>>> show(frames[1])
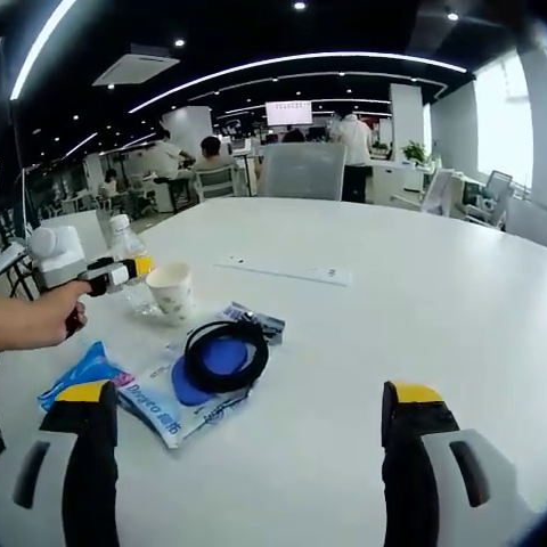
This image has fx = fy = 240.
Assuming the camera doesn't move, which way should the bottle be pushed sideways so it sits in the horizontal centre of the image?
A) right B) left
A) right
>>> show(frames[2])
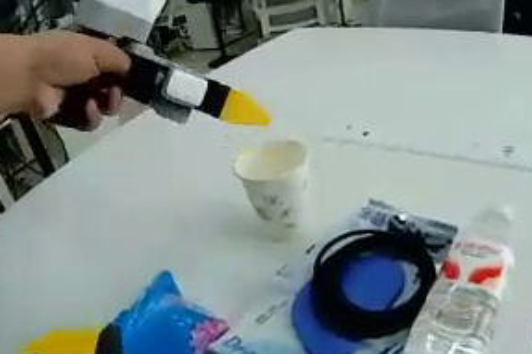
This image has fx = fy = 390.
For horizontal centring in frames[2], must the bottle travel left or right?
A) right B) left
B) left
